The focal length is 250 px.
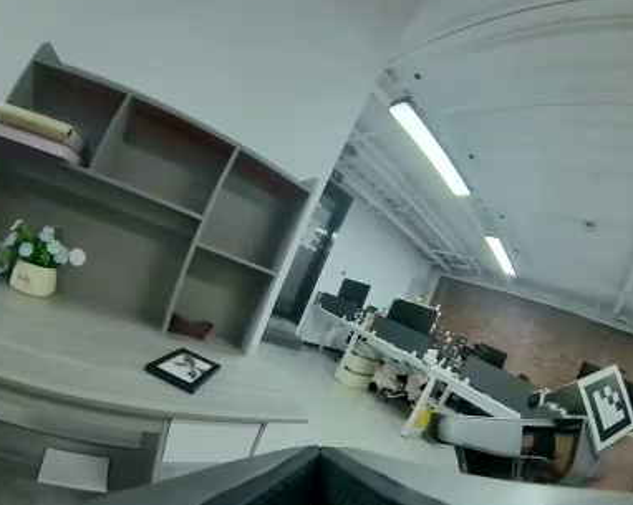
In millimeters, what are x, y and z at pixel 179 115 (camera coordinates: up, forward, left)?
(365, 588, 340)

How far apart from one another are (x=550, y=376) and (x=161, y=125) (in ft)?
19.061

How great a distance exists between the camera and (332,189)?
417.7 cm

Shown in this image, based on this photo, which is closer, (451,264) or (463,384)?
(463,384)

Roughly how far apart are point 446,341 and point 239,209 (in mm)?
2451

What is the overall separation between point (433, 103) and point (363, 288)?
253.1 centimetres

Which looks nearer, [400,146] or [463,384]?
[463,384]

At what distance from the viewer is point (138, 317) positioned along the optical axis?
2.146 feet

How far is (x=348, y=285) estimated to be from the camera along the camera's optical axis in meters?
3.938

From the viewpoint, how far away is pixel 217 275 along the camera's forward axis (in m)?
0.800

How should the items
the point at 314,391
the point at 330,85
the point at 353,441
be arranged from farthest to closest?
1. the point at 314,391
2. the point at 353,441
3. the point at 330,85

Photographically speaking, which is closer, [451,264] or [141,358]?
[141,358]

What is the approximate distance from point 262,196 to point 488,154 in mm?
2552

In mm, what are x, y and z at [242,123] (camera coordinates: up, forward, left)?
(427, 794, 235)

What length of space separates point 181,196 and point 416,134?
194.4 centimetres

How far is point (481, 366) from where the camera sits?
1822 millimetres

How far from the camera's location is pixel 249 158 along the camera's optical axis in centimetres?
70.9

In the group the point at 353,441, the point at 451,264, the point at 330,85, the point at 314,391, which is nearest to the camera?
the point at 330,85

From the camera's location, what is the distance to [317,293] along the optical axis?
13.513 ft

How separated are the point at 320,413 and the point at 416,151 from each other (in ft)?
9.862

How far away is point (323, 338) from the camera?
4317 millimetres

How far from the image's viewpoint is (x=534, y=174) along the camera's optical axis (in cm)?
212.6

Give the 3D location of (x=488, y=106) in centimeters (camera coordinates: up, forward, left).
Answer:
(130.9, 182.3, -140.1)
